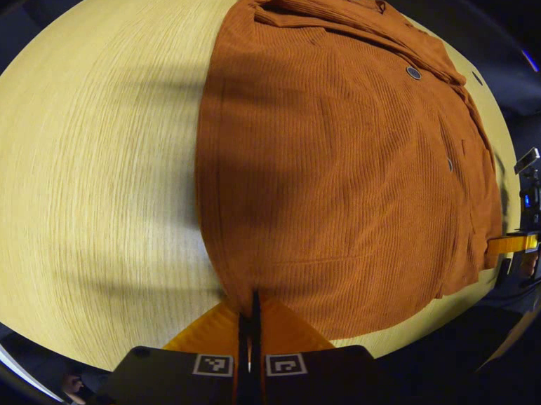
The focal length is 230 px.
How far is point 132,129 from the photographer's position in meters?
0.12

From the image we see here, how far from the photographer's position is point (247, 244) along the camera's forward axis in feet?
0.44

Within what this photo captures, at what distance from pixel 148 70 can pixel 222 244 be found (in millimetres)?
160

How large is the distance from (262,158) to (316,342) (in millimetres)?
121

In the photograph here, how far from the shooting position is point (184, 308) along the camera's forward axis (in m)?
0.12

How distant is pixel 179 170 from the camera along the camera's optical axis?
130 mm

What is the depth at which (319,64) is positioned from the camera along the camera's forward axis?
0.516 feet

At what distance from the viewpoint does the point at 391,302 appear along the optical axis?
0.538 feet

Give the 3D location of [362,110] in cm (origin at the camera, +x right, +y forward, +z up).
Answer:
(7.9, 16.3, 8.7)

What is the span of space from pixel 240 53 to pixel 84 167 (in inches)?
6.10

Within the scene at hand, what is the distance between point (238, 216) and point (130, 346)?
147 millimetres

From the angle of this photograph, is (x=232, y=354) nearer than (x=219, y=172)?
Yes

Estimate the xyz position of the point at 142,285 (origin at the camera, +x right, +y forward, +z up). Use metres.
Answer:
(-0.082, 0.120, -0.062)

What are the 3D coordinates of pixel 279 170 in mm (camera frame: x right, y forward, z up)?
(6, 142, 23)

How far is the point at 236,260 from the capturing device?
132 millimetres

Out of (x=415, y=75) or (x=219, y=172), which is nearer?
(x=219, y=172)

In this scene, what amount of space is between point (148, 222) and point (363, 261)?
0.503ft

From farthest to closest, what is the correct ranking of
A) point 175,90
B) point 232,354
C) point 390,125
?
point 390,125 > point 175,90 > point 232,354

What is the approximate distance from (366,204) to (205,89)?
5.92 inches

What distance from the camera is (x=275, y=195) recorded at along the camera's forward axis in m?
0.14

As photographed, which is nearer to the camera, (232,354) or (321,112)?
(232,354)

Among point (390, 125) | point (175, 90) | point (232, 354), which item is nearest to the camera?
point (232, 354)

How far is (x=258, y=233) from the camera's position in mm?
136
